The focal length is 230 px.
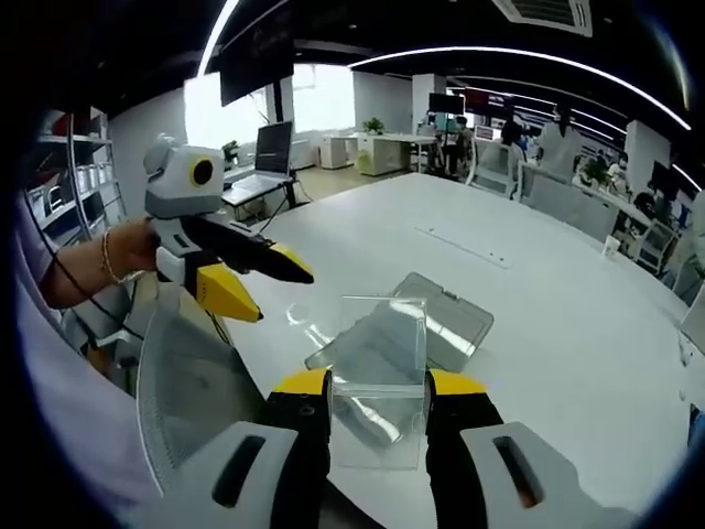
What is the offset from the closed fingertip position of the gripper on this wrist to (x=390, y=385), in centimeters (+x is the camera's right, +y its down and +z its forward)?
(-0.1, 0.5, -1.8)

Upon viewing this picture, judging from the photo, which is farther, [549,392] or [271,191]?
[271,191]

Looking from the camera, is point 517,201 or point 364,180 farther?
point 364,180

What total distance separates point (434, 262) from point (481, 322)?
260 mm

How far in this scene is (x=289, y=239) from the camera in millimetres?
667

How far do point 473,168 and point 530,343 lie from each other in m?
2.188

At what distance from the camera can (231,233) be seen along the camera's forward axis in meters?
0.188

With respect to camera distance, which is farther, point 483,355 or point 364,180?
point 364,180

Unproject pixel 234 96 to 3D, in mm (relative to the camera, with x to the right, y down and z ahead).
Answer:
(-618, -782, 693)

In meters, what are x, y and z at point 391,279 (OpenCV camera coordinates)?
(0.047, 0.023, 0.507)

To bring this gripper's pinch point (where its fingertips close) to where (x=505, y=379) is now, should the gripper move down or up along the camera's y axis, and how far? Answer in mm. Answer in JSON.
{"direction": "down", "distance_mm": 120}

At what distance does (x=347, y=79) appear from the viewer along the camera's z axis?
160.70 inches

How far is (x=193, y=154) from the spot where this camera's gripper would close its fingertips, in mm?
220

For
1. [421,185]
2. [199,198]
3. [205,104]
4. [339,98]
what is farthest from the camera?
[339,98]

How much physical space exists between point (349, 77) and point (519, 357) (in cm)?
601.8

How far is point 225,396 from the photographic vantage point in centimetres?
25.0

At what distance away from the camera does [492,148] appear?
1771 millimetres

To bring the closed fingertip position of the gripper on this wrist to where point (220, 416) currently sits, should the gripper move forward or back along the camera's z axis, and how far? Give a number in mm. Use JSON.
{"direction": "forward", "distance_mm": 83}

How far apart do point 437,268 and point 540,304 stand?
0.867 ft

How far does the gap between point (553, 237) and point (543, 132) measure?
69.97 inches

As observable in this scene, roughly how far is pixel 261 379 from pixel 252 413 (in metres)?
0.062

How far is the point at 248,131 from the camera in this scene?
3.392 meters

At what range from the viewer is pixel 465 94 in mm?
2022

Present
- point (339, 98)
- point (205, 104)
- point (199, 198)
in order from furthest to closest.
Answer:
point (339, 98) > point (205, 104) > point (199, 198)

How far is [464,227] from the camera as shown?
0.706m

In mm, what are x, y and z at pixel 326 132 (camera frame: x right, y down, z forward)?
(-981, -3050, 4499)

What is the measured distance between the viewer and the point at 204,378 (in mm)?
239
